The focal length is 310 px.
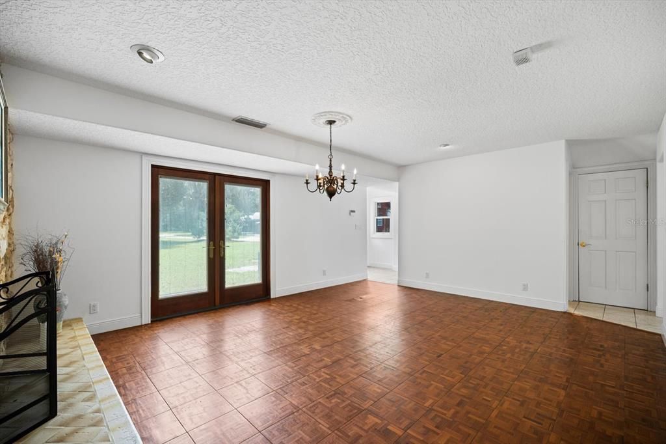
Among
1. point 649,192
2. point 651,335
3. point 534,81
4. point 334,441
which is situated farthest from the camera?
point 649,192

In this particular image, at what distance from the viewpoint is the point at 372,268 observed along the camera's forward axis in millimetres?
9070

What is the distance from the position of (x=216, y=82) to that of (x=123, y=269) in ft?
8.78

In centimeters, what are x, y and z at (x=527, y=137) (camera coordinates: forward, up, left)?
(442, 121, -277)

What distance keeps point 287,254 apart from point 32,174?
3565 mm

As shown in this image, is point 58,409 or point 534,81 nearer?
point 58,409

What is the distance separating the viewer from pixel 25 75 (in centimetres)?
250

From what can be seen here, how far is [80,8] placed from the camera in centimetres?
179

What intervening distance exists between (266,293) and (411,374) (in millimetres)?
3418

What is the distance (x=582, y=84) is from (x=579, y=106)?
0.63 meters

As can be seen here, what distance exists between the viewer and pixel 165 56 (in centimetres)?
231

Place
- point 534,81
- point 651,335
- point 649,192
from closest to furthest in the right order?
point 534,81 < point 651,335 < point 649,192

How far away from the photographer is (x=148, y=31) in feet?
6.56

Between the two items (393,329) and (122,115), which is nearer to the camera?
(122,115)

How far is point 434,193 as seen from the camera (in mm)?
6008

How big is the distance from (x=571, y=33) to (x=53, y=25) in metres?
3.32

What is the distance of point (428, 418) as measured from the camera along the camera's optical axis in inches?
80.7

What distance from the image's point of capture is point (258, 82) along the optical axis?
108 inches

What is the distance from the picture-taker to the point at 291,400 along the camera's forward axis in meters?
2.26

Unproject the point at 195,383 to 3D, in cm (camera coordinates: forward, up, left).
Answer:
(253, -132, 112)

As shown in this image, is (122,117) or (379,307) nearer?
(122,117)

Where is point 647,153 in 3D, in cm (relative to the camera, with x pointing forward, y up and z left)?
(456, 100, -463)

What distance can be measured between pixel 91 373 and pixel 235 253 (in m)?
2.85
